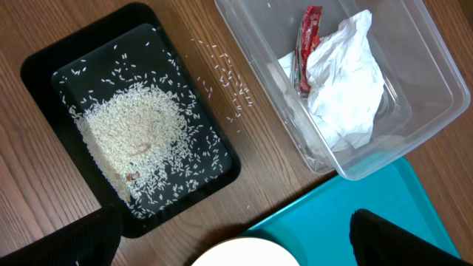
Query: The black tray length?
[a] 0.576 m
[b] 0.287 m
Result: b
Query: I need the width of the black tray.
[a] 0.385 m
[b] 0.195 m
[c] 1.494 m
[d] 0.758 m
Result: b
